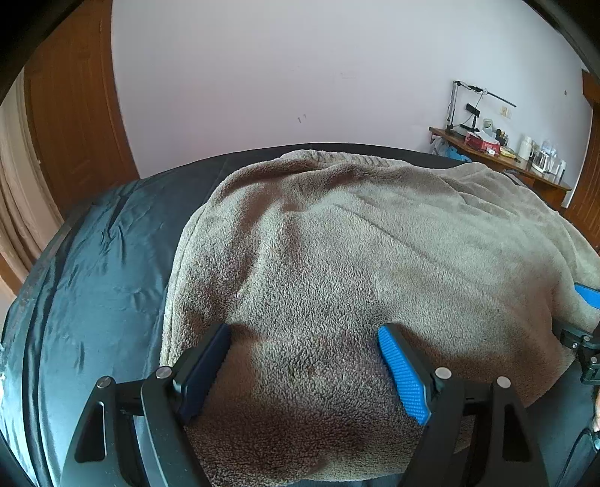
Need the farther of the spot at pixel (291, 117) and the spot at pixel (401, 296) from the camera.
the spot at pixel (291, 117)
What's the camera's distance to the spot at pixel (256, 333)? No need to be exact.
about 12 cm
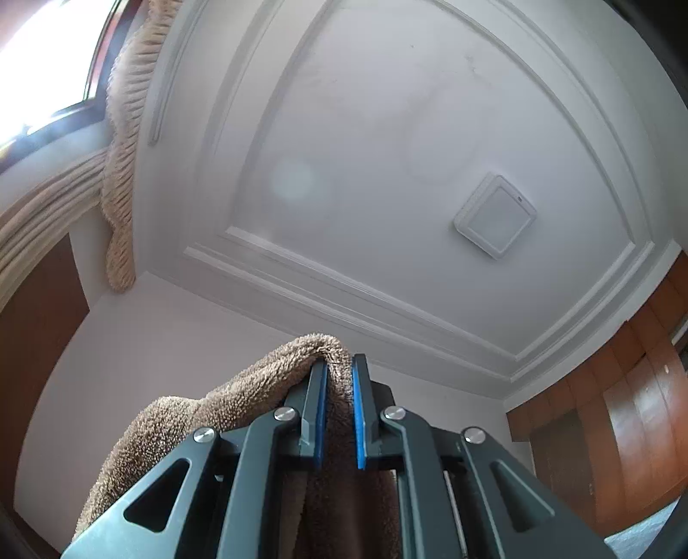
Need the farther of the spot at pixel (550, 327) and the spot at pixel (169, 214) from the camera.
the spot at pixel (550, 327)
What's the camera's distance to the spot at pixel (425, 155)? No need to be exact.
about 129 cm
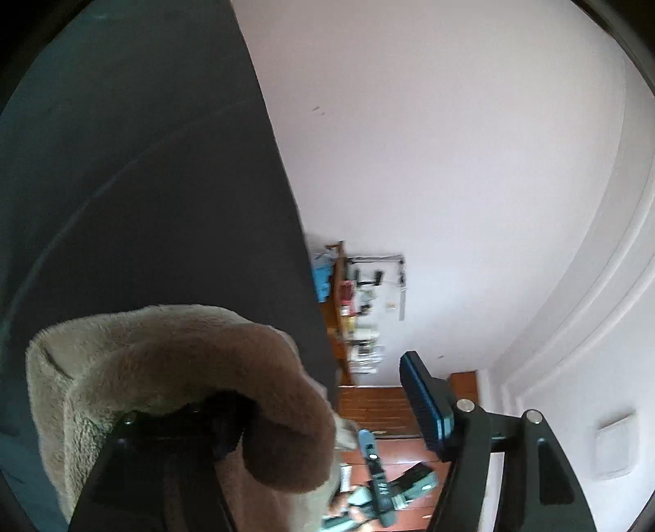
Need the farther of the spot at pixel (506, 400) and the spot at pixel (327, 259) from the camera.
the spot at pixel (506, 400)
What's the camera's distance to the spot at pixel (119, 223)? No need to be exact.
about 8 cm
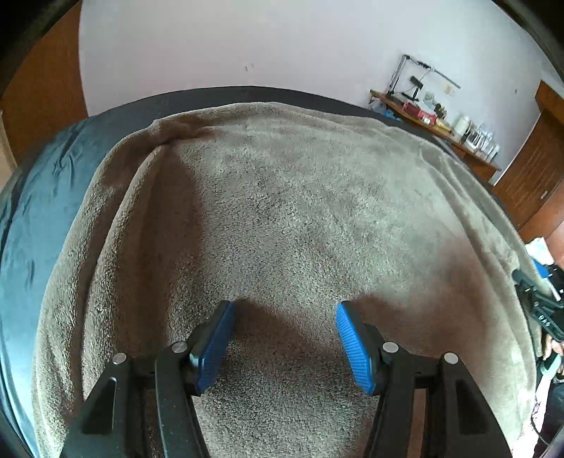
Need the farther of the spot at pixel (323, 203) and the spot at pixel (140, 297) from the camera.
the spot at pixel (323, 203)
What's the camera's distance to the grey-brown plush towel at (282, 194)? No need to be exact.
about 17 cm
